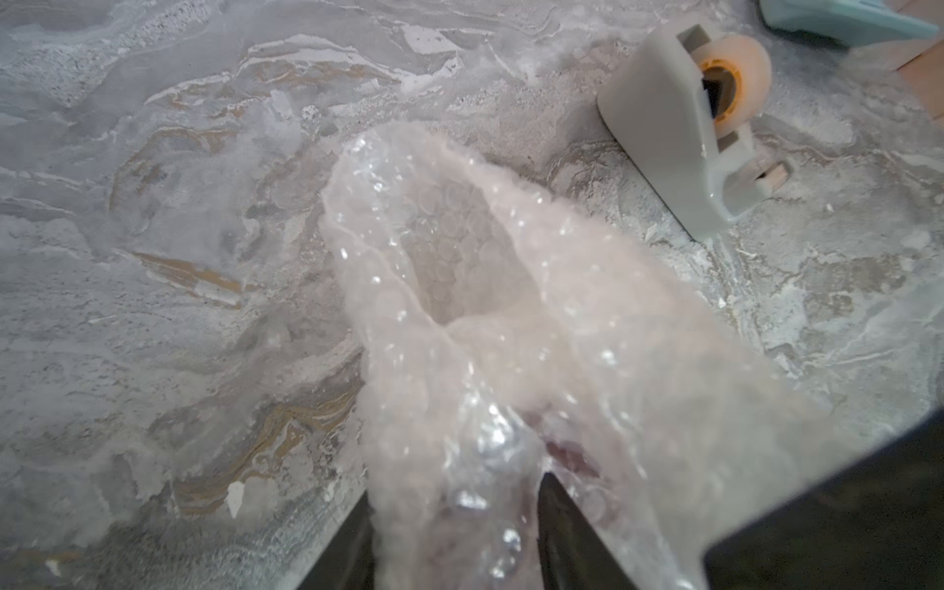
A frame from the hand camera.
[INFO] the tape dispenser at (674, 133) offset from the fingertips along pointing direction: 15.0 centimeters
[INFO] TCP correction for the tape dispenser at (674, 133): right by 12.2 centimeters; up by 8.2 centimeters
